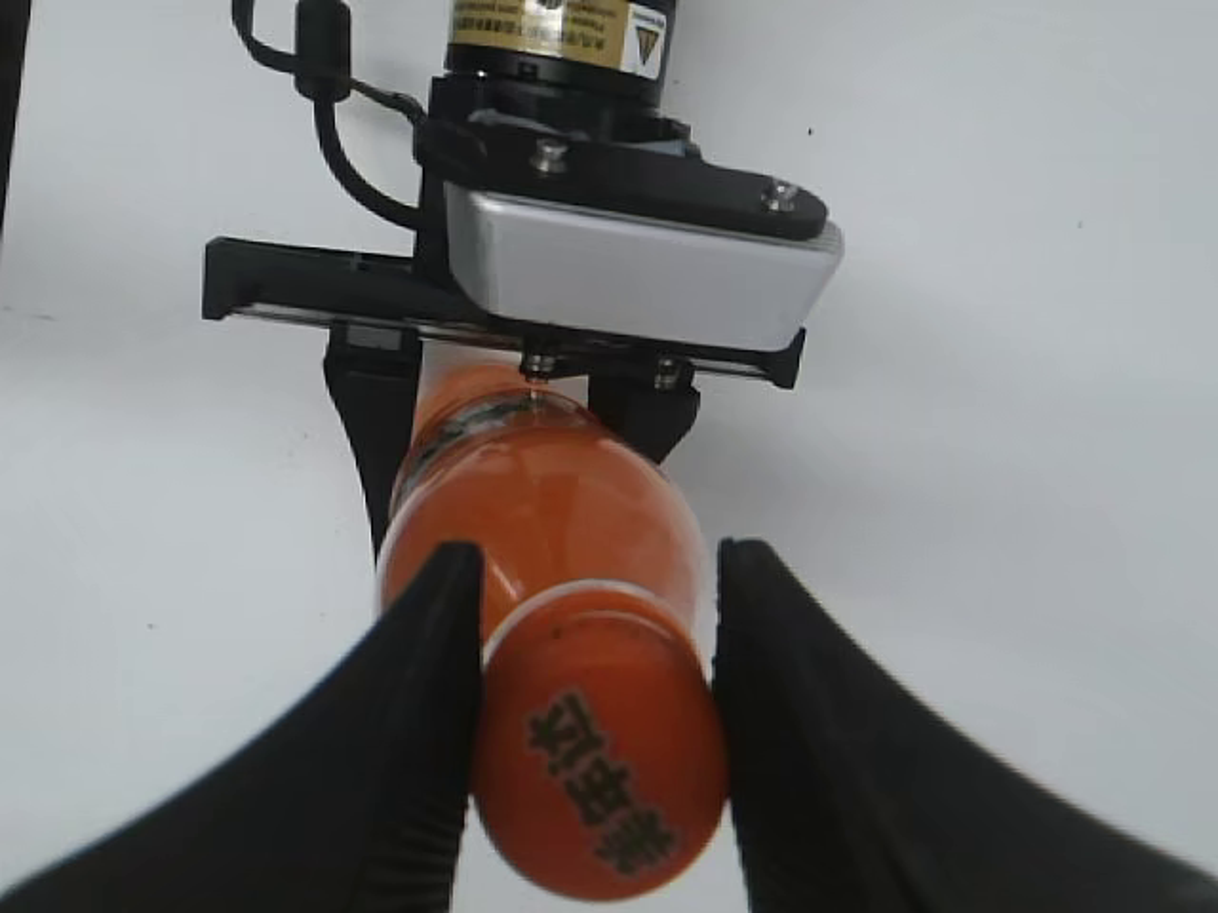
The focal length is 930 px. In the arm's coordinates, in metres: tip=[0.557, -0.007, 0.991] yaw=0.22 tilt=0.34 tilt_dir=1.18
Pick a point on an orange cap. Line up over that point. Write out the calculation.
Orange cap: at (602, 759)
Where the gripper would land: (604, 619)
Gap right in the image ≈ -0.003 m
Gap up in the image ≈ -0.010 m
Image right, in the arm's axes = (cos(yaw), sin(yaw)) = (cos(0.22), sin(0.22)) = (0.976, 0.218)
Image up, in the arm's axes = (-sin(yaw), cos(yaw)) = (-0.218, 0.976)
Move = gap right * image right + gap up * image up = -0.003 * (0.976, 0.218) + (-0.010) * (-0.218, 0.976) = (-0.001, -0.010) m
Goal = tip + move = (0.557, -0.007) + (-0.001, -0.010) = (0.556, -0.017) m
Distance to move = sqrt((-0.001)^2 + (-0.010)^2) = 0.010 m
Lined up to begin with (within 0.02 m)? 0.010 < 0.02, so yes
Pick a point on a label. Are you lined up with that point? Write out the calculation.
Label: at (619, 37)
Where the gripper would land: (604, 619)
Gap right in the image ≈ 0.030 m
Gap up in the image ≈ 0.101 m
Image right, in the arm's axes = (cos(yaw), sin(yaw)) = (cos(0.22), sin(0.22)) = (0.976, 0.218)
Image up, in the arm's axes = (-sin(yaw), cos(yaw)) = (-0.218, 0.976)
Move = gap right * image right + gap up * image up = 0.030 * (0.976, 0.218) + 0.101 * (-0.218, 0.976) = (0.007, 0.105) m
Goal = tip + move = (0.557, -0.007) + (0.007, 0.105) = (0.564, 0.098) m
Distance to move = sqrt(0.007^2 + 0.105^2) = 0.105 m
Lined up (within 0.02 m)? 0.105 >= 0.02, so no
